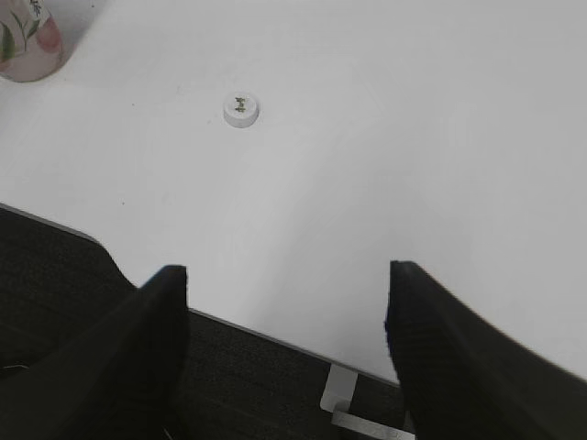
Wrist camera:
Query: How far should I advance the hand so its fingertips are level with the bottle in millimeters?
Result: 265mm
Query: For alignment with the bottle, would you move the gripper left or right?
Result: left
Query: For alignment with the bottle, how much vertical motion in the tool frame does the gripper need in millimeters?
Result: 42mm up
